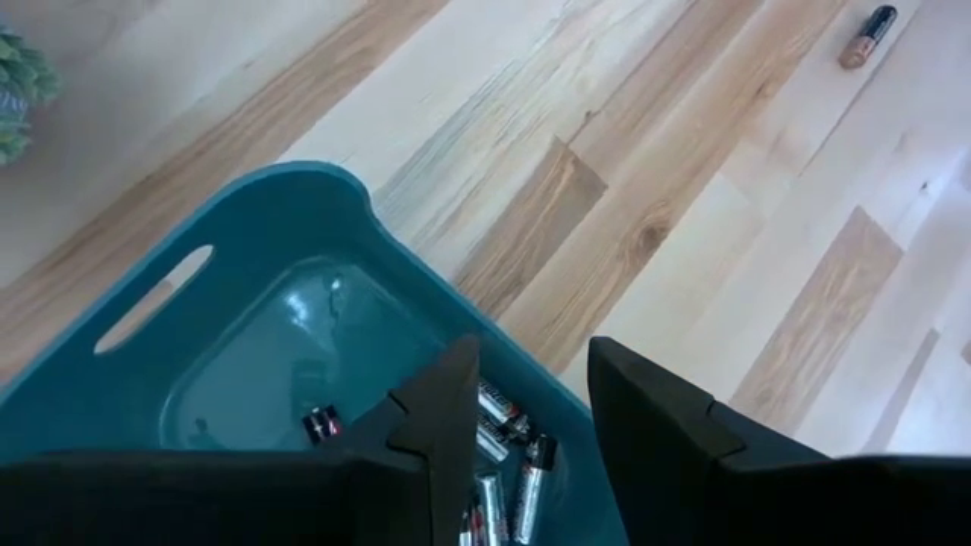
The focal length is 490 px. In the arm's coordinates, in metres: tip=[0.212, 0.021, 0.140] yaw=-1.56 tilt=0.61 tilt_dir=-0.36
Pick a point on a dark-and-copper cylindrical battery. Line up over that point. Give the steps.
Dark-and-copper cylindrical battery: pixel (857, 52)
Spot straight below the gripper: (442, 376)
Error right in the image ≈ 0.261 m
Error up in the image ≈ 0.206 m
Image right, in the arm's axes = (cos(yaw), sin(yaw)) = (cos(-1.56), sin(-1.56)) = (0.011, -1.000)
Image up, in the arm's axes = (-sin(yaw), cos(yaw)) = (1.000, 0.011)
Move = error right × image right + error up × image up = 0.261 × (0.011, -1.000) + 0.206 × (1.000, 0.011) = (0.209, -0.259) m
New position = tip + move = (0.212, 0.021) + (0.209, -0.259) = (0.421, -0.238) m
Distance to move = √(0.209² + (-0.259)²) = 0.333 m
Lined up before the move (within 0.02 m)? 0.333 ≥ 0.02, so no
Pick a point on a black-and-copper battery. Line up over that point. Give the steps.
Black-and-copper battery: pixel (322, 422)
Spot straight below the gripper: (442, 376)
Error right in the image ≈ -0.054 m
Error up in the image ≈ -0.020 m
Image right, in the arm's axes = (cos(yaw), sin(yaw)) = (cos(-1.56), sin(-1.56)) = (0.011, -1.000)
Image up, in the arm's axes = (-sin(yaw), cos(yaw)) = (1.000, 0.011)
Move = error right × image right + error up × image up = -0.054 × (0.011, -1.000) + (-0.020) × (1.000, 0.011) = (-0.021, 0.054) m
New position = tip + move = (0.212, 0.021) + (-0.021, 0.054) = (0.191, 0.075) m
Distance to move = √((-0.021)² + 0.054²) = 0.058 m
Lined up before the move (within 0.02 m)? 0.058 ≥ 0.02, so no
